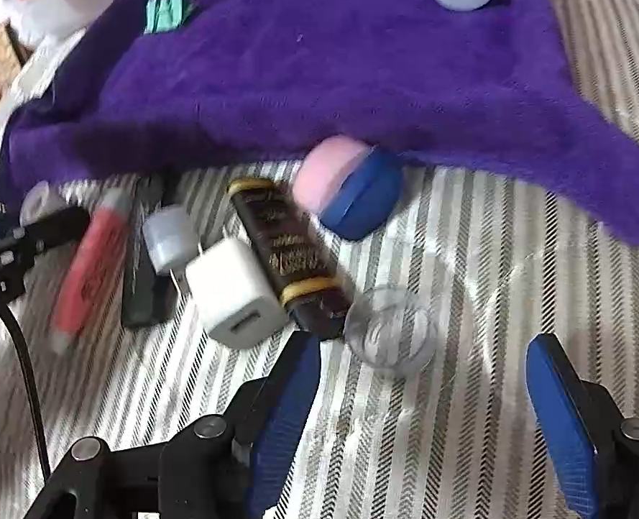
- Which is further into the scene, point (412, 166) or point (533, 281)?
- Point (412, 166), by depth.
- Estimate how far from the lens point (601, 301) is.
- It's about 12.5 cm away.
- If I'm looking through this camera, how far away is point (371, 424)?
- It's 13.6 cm away.
